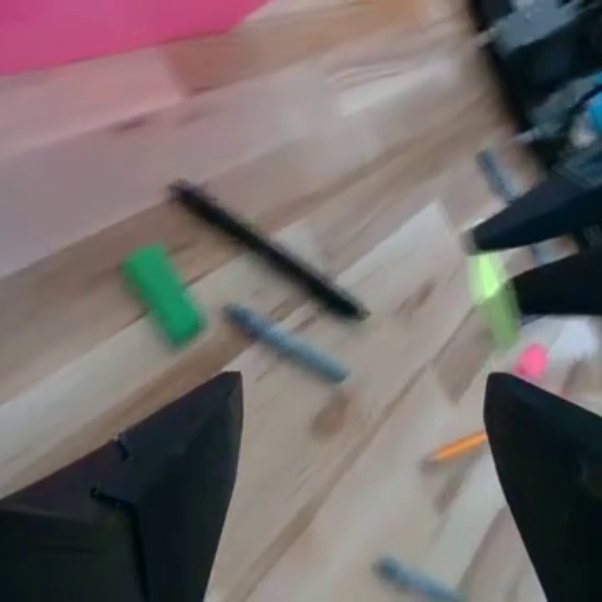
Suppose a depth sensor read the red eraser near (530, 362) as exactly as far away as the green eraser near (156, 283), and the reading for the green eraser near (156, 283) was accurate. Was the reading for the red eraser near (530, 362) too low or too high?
too low
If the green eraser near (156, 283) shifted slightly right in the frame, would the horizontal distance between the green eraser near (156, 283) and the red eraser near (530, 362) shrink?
yes
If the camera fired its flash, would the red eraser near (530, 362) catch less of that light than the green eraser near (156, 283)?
yes
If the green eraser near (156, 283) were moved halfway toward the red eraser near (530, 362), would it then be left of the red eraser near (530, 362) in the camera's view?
yes
